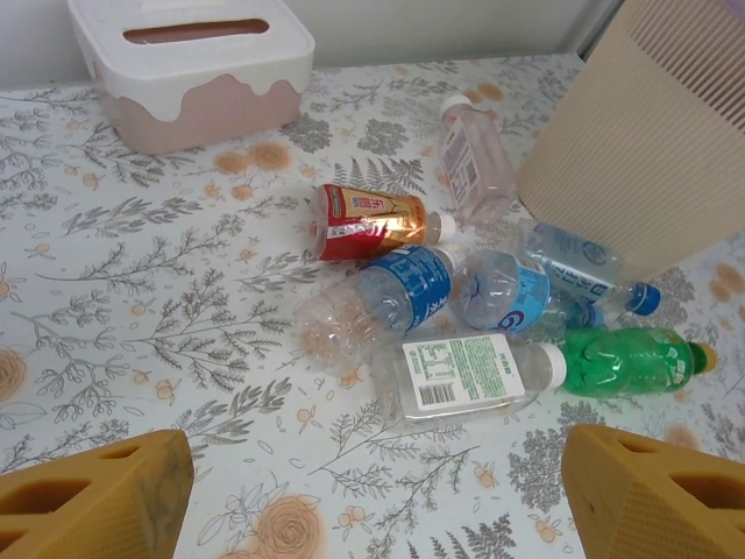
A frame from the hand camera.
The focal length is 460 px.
For the next grasp on the green plastic bottle, shift left or shift right?
Right

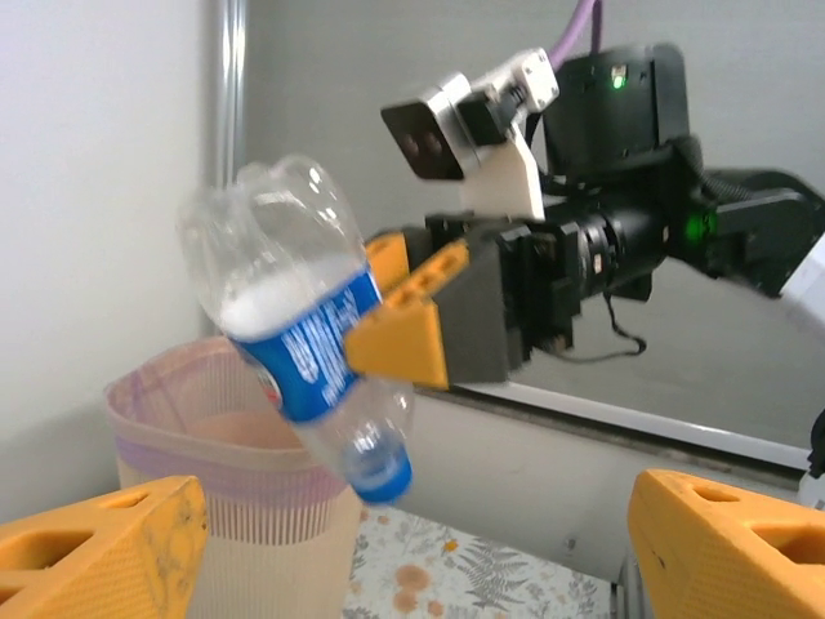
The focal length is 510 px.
For the next grasp on the blue label, shift left or shift right?
Left

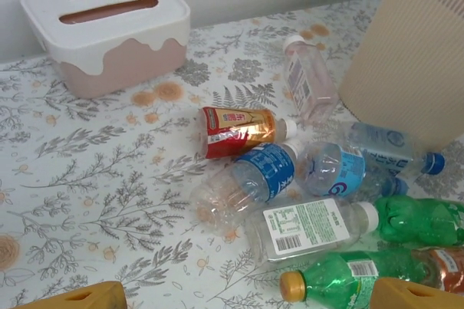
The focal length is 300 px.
For the next grasp on the green bottle at (340,281), shift left or shift right?
Right

